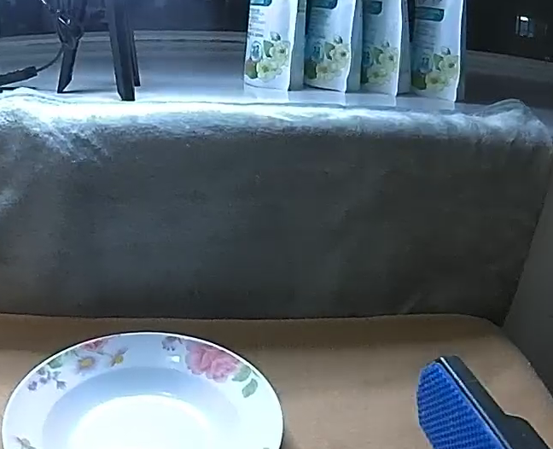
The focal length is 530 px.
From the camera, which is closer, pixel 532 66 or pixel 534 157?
pixel 534 157

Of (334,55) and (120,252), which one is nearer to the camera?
(120,252)

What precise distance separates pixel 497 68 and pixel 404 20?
0.747m

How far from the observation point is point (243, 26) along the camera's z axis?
1113 millimetres

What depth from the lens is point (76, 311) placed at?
0.415 metres

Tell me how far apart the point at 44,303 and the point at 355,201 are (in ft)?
0.878

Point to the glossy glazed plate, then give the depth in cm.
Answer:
[262,420], 32.8 cm

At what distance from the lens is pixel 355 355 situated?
422 millimetres

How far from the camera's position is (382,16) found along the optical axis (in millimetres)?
537

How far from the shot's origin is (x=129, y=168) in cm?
37.9

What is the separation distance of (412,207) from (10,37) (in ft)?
3.426

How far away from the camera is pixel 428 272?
0.451m

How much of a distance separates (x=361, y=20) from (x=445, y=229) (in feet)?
0.819

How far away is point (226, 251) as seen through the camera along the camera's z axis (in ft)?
1.375

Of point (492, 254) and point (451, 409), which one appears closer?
point (451, 409)

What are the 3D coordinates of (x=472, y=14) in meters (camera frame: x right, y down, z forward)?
(0.481, -0.489, 1.125)

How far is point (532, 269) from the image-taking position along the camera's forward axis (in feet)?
1.527

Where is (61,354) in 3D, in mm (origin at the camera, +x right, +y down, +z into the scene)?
(-156, 98, 358)
